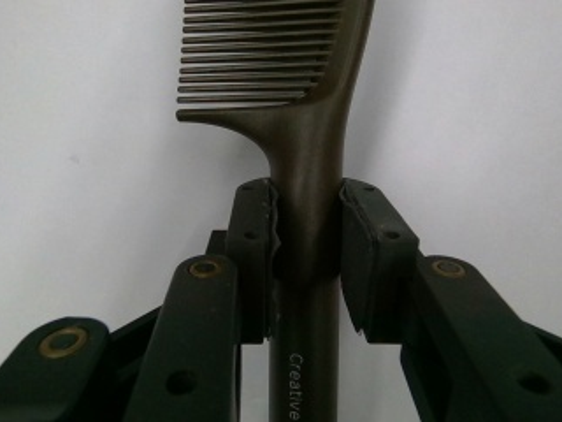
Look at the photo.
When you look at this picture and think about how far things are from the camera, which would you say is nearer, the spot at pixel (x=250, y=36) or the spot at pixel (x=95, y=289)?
The spot at pixel (x=250, y=36).

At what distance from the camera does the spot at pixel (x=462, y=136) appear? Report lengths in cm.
Roughly 12.5cm.

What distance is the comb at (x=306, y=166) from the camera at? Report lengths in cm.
Roughly 9.2cm.

